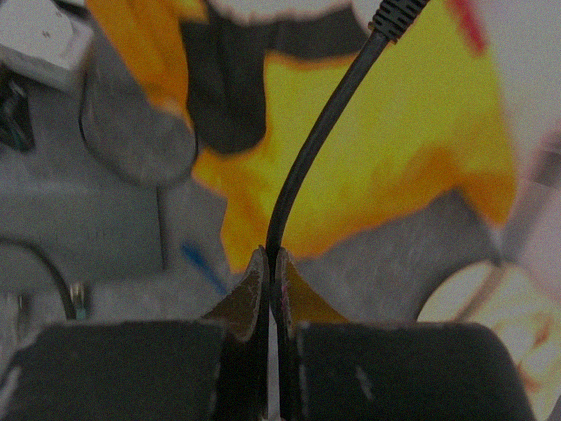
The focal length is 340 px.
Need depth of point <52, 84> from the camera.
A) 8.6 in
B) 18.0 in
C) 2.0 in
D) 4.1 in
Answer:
A
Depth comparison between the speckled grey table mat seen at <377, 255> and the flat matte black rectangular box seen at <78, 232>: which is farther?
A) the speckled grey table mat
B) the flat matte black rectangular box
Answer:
A
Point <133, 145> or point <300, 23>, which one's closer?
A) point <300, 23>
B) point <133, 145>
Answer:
A
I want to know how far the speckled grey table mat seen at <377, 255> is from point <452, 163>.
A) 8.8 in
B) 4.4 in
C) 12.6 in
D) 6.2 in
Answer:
D
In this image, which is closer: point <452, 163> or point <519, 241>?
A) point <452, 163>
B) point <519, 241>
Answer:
A
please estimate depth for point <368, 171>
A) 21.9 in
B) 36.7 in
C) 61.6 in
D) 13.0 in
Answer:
D
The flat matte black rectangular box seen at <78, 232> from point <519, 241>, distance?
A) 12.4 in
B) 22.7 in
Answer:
B
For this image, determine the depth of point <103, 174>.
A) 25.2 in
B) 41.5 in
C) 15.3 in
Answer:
C
